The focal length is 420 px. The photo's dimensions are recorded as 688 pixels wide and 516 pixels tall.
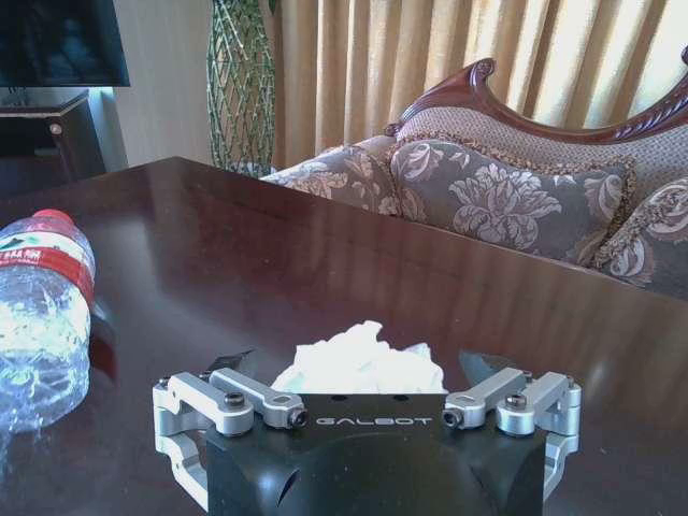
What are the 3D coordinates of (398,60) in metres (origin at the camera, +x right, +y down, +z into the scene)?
(0.297, -1.006, 2.107)

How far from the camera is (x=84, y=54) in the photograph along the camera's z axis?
186.7 cm

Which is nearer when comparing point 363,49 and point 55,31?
point 55,31

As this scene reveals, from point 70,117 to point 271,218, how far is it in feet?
6.54

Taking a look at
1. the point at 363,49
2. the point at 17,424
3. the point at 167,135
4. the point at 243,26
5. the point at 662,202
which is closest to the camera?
the point at 17,424

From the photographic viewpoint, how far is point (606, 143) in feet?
4.19

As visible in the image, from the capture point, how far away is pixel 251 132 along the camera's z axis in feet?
6.37

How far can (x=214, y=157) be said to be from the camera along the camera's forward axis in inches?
79.56

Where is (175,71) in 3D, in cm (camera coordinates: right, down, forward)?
(-95.2, -110.2, 243.5)

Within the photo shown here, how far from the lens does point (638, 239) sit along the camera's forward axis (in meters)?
1.07

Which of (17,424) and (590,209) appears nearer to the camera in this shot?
(17,424)

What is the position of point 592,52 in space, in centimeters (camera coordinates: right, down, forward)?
(100.0, -82.3, 164.5)

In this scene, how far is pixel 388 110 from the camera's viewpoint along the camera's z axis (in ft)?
7.41

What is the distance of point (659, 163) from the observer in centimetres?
117.7

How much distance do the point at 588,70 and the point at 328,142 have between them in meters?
1.33

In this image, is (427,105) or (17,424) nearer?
(17,424)

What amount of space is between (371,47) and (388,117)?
14.06 inches

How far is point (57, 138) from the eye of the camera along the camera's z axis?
6.145 ft

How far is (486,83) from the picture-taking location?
4.742 ft

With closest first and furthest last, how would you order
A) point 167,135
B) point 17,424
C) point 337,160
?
point 17,424, point 337,160, point 167,135

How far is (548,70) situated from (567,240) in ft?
3.16

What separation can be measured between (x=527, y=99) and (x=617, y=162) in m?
0.82

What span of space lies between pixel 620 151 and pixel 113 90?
2292 mm
